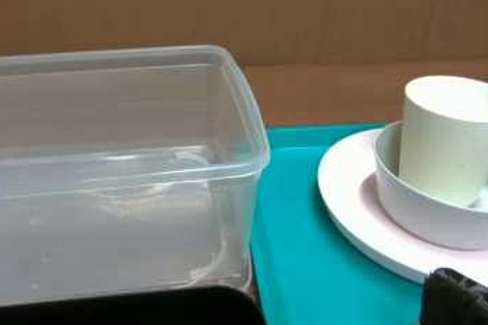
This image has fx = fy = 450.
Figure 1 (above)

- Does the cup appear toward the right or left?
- right
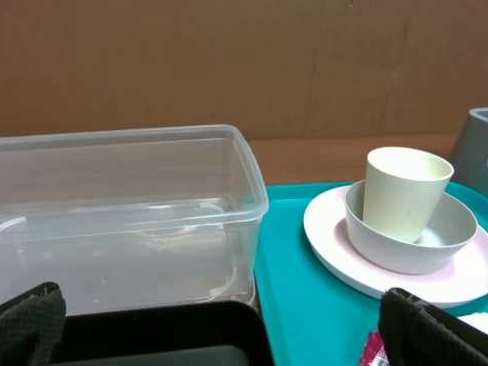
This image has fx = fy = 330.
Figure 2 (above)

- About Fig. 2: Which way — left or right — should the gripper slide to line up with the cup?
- right
